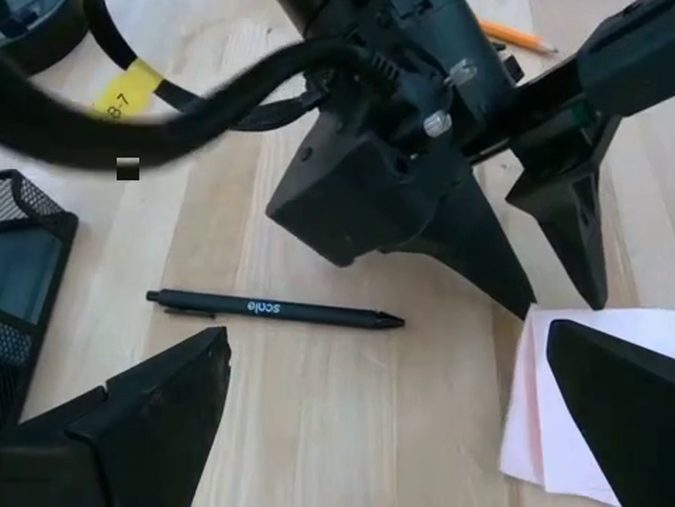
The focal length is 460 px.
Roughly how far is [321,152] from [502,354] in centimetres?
13.4

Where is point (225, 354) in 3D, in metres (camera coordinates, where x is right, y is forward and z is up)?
(-0.025, 0.103, -0.023)

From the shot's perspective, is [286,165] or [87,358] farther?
[286,165]

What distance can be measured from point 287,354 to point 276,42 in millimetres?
253

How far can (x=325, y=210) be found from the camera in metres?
0.15

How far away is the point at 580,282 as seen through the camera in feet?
0.61

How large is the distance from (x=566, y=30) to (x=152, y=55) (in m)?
0.32

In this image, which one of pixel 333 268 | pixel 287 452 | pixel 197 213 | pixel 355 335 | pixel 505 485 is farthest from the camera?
pixel 197 213

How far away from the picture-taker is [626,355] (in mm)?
82

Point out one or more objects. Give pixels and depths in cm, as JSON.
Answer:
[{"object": "black pen", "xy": [272, 306], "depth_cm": 24.2}]

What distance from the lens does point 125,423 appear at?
0.215 feet

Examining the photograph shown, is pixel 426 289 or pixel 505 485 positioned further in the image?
pixel 426 289

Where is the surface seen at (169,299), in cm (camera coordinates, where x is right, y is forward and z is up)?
(-9.4, 25.7, -2.6)

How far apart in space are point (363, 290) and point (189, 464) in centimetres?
16.7

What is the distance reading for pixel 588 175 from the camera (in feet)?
0.56

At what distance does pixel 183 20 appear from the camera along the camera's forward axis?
1.314ft

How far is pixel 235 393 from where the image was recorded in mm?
231

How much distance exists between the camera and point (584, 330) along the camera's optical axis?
0.312 ft
